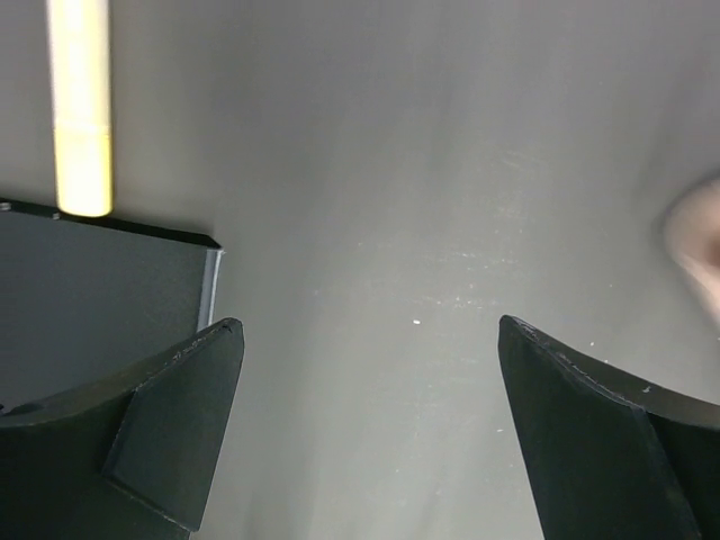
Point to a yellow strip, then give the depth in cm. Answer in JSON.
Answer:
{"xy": [79, 101], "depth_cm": 20.1}

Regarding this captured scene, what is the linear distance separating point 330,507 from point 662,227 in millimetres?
309

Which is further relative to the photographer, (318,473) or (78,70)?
(318,473)

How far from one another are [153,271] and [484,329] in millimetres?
204

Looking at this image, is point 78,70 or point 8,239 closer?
point 78,70

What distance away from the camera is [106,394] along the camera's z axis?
0.273 ft

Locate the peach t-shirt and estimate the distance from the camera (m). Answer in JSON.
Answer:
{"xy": [696, 241], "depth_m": 0.284}

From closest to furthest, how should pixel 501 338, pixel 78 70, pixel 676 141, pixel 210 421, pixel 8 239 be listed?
1. pixel 210 421
2. pixel 501 338
3. pixel 78 70
4. pixel 8 239
5. pixel 676 141

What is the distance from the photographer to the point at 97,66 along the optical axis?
0.201m

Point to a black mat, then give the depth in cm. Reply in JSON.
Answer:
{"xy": [91, 282], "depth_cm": 23.3}

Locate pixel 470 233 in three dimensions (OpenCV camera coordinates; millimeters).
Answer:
(63, -22, 264)

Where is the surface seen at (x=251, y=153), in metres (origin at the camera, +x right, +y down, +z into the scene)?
(-0.061, -0.062, 0.233)

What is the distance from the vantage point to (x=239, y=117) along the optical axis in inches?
8.86

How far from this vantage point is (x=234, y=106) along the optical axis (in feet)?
0.731

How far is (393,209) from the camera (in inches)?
9.94

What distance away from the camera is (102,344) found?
0.249 m

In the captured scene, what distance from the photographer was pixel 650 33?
0.755ft

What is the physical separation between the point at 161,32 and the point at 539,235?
0.232m

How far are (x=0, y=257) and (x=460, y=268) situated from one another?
0.252 m

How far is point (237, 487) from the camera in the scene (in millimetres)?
321
